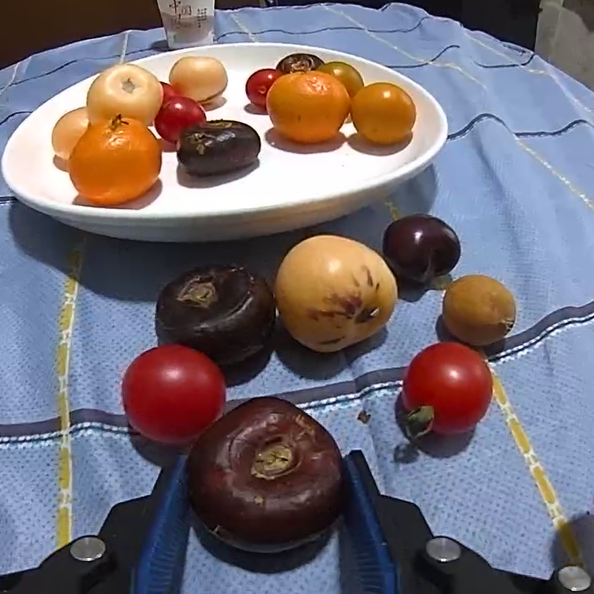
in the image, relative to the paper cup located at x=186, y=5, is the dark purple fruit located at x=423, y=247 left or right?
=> right
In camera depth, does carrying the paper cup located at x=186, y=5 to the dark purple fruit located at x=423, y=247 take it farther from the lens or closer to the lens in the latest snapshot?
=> closer
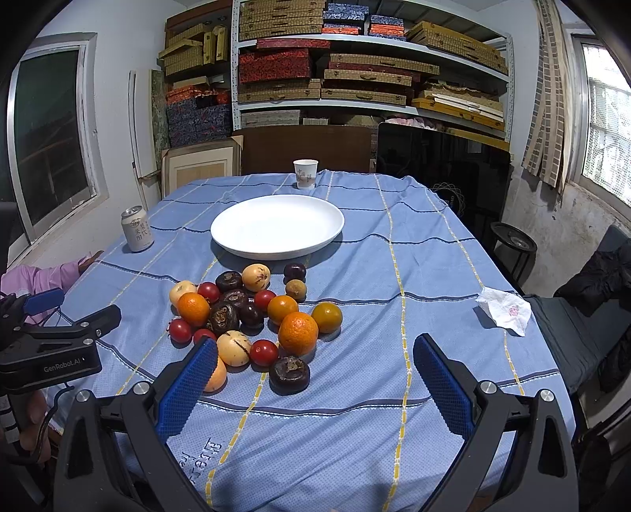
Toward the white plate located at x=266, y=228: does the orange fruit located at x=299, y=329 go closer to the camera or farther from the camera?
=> farther
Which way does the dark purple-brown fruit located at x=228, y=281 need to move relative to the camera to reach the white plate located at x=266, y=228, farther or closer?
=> farther
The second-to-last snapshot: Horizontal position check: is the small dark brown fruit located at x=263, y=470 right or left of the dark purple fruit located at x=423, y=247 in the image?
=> left
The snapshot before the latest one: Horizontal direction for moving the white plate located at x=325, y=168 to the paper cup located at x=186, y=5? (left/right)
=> left
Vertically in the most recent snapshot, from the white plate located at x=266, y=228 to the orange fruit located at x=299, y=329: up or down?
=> down
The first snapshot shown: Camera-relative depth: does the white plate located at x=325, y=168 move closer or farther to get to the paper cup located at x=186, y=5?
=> farther
